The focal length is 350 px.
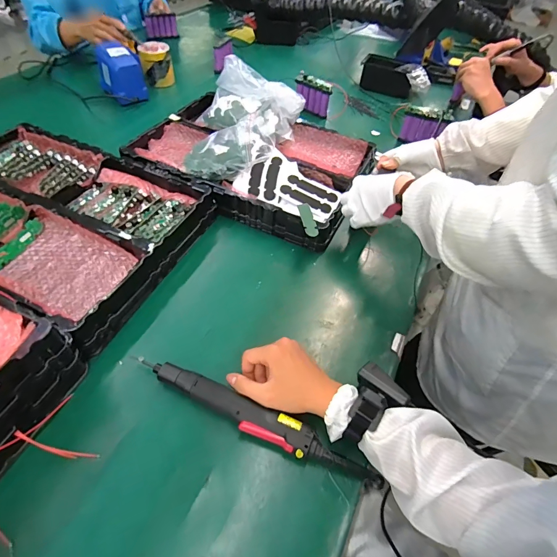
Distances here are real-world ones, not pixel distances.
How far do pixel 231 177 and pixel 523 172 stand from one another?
47.6 cm

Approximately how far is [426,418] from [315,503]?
0.520 feet

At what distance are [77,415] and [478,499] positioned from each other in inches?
18.02

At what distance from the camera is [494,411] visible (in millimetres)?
575

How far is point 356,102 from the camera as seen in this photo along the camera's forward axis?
3.418 ft

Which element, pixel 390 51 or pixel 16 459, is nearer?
pixel 16 459

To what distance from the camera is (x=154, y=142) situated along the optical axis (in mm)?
779

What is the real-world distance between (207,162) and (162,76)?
1.653 ft

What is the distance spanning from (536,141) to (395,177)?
0.595ft

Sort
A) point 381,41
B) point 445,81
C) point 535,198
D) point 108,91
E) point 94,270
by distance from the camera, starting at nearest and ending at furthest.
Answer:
point 535,198 < point 94,270 < point 108,91 < point 445,81 < point 381,41

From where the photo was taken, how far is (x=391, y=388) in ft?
1.443

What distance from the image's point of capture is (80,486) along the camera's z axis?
388 millimetres

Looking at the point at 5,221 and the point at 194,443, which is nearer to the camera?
the point at 194,443

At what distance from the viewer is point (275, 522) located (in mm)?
385

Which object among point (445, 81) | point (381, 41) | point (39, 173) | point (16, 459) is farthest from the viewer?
point (381, 41)

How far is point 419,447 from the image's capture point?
367 millimetres

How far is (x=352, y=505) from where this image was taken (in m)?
0.399

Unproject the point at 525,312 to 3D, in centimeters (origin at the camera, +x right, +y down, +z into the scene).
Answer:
(32.9, 4.5, 46.6)

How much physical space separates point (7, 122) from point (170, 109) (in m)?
0.431

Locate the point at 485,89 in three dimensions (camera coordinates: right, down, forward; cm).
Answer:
(53.0, -48.5, 89.8)

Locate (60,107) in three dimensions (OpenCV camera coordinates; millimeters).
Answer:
(-584, -458, 939)

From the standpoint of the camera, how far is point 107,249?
1.883ft

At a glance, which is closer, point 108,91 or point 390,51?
point 108,91
